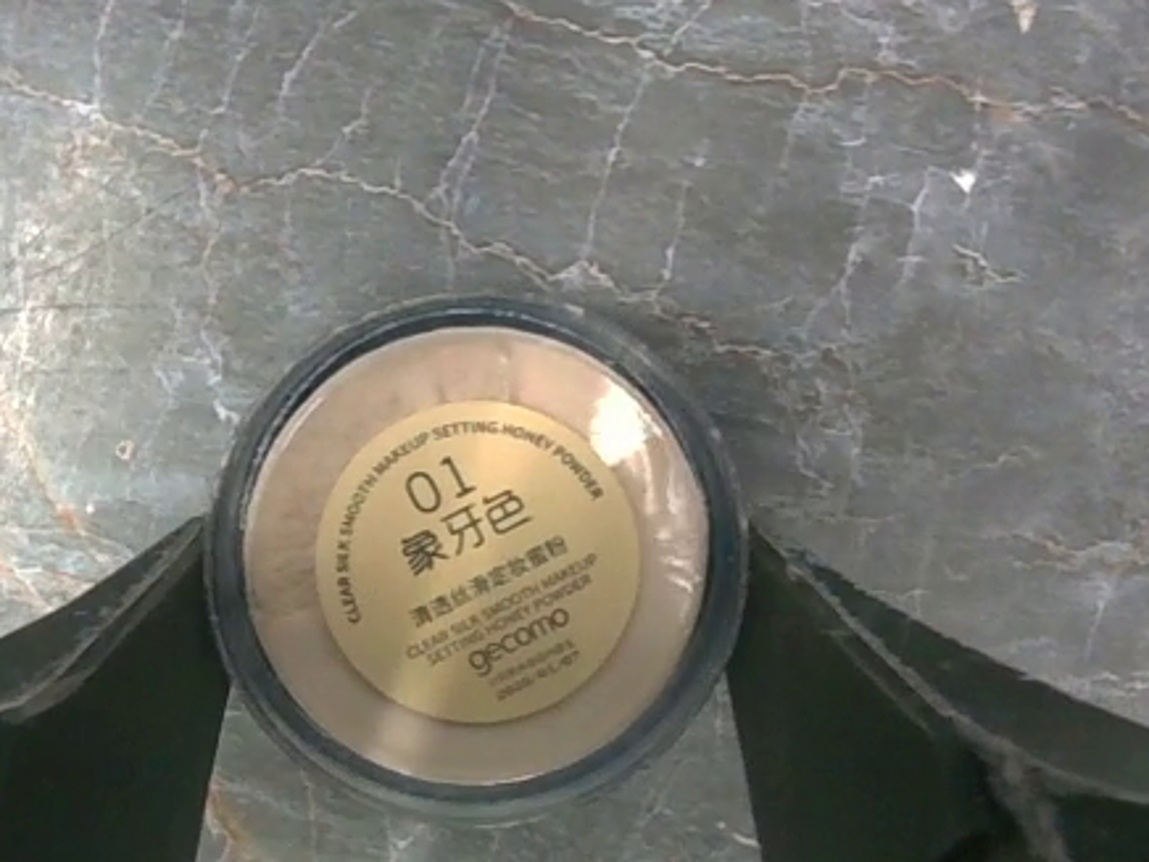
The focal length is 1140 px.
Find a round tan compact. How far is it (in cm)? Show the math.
Position in the image: (475, 541)
Edges: (209, 558), (744, 558)
Apparent span = 744 - 209 = 535 px
Physical span ≈ 5.9 cm
Distance = focal length * physical span / apparent span = 1140 * 5.9 / 535 = 12.6 cm
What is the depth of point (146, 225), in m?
0.151
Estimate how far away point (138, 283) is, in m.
0.151
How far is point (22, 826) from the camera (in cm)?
7.9
